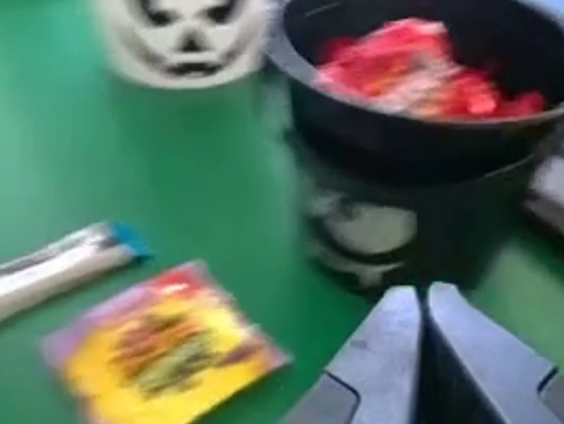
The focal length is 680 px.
**Question:** To pick up the yellow packet, how wide is it across? Roughly is fine.
**Answer:** 73 mm

**Question:** depth of the yellow packet
Roughly is fine.
**Answer:** 281 mm

